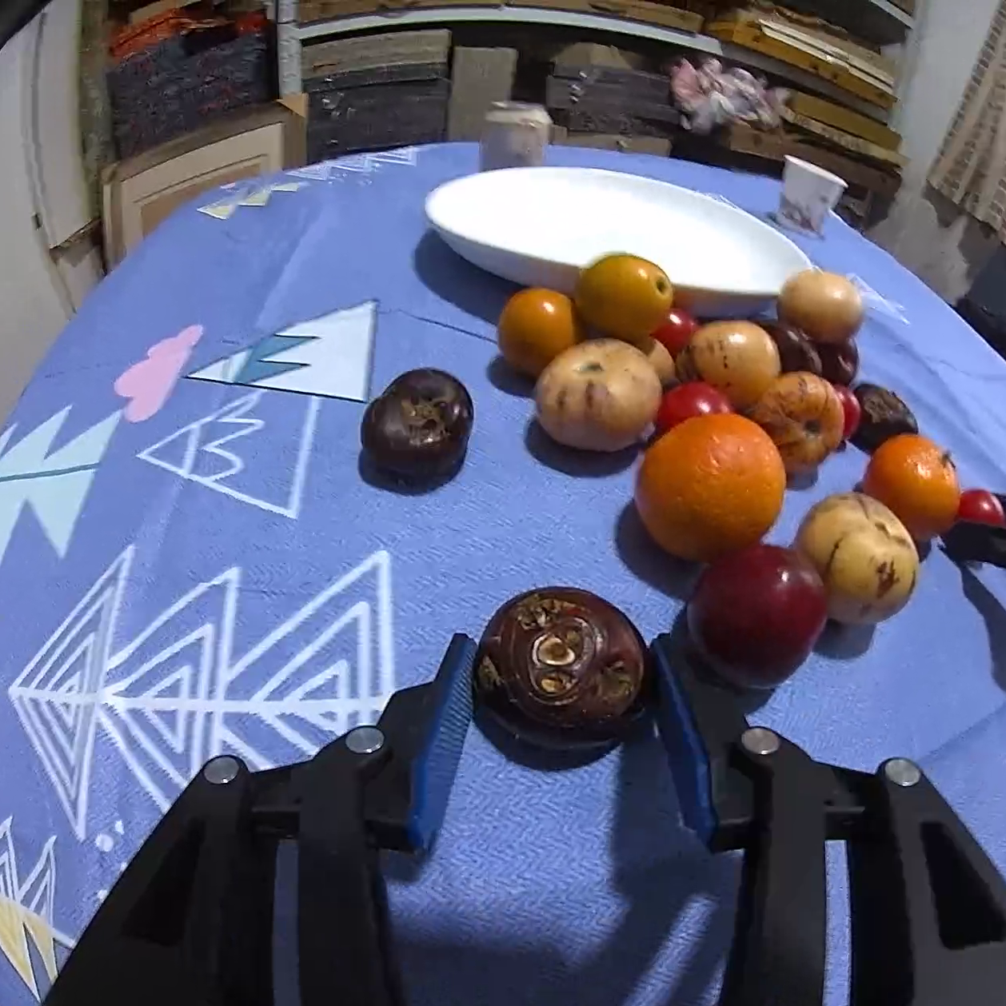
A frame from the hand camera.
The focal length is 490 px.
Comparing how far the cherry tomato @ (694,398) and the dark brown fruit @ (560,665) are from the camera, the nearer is the dark brown fruit.
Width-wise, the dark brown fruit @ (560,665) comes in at 41 mm.
